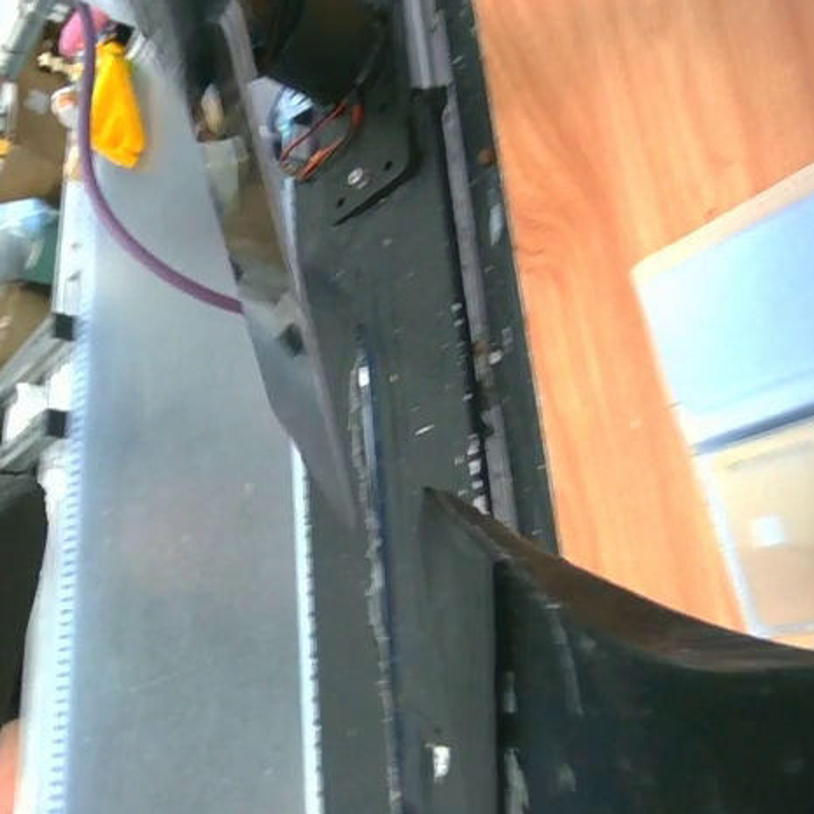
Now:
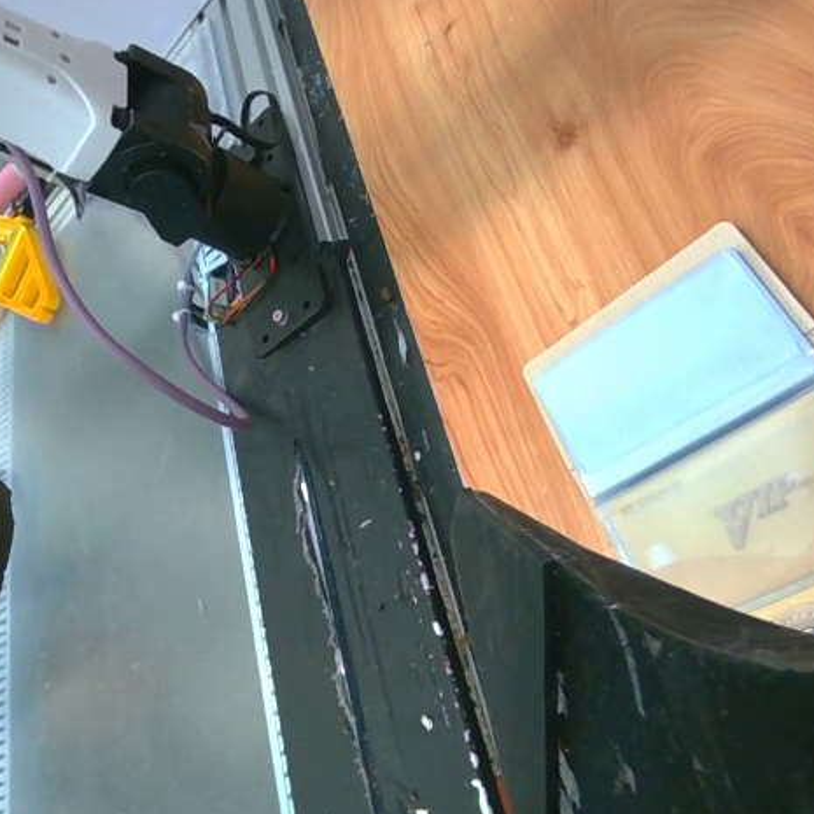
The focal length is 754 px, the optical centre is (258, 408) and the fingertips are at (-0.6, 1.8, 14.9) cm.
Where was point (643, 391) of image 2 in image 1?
[788, 315]
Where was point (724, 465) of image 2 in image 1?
out of view
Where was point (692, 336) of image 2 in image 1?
out of view
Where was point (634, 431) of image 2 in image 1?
[767, 367]
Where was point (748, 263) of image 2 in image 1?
out of view
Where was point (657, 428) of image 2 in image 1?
[800, 366]
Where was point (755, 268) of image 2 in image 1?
out of view
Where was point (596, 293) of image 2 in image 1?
[750, 173]
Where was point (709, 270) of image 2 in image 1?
out of view
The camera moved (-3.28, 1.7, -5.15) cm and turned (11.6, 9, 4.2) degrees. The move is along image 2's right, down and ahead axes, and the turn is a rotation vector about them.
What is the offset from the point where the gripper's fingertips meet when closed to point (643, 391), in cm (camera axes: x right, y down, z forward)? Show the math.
In image 1: (788, 315)
Lens distortion: small
With the camera's turn undone = (788, 315) rotated by (-11.6, -9, -4.2) degrees = (622, 439)
Parallax in y = 439 - 391 = 48 px
Pixels from centre = 439 - 408 = 31 px
Depth = (focal length * move down - pixels from centre * move ahead) / parallax = (754 * 1.7 - 31 * (-5.15)) / 48 = (1281.8 - (-159.65)) / 48 = 1441.45 / 48 = 30.0 cm
Right of the camera = (x - centre x) * depth / focal length = (643 - 258) * 30.0 / 754 = 15.3 cm
Down from the camera = (y - centre y) * depth / focal length = (391 - 408) * 30.0 / 754 = -0.7 cm
From the fingertips = (right, down, depth) - fingertips = (15.3, -0.7, 30.0) - (-0.6, 1.8, 14.9) = (15.9, -2.5, 15.1) cm
Between the fingers? no
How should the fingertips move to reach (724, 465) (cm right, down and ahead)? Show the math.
In image 1: out of view, so can't triangulate
Depth by eye ≈ 27.6 cm
Right of the camera = (x - centre x) * depth / focal length = (724 - 258) * 27.6 / 754 = 17.1 cm
Down from the camera = (y - centre y) * depth / focal length = (465 - 408) * 27.6 / 754 = 2.1 cm
From the fingertips = (right, down, depth) - fingertips = (17.1, 2.1, 27.6) - (-0.6, 1.8, 14.9) = (17.7, 0.3, 12.7) cm
Between the fingers? no
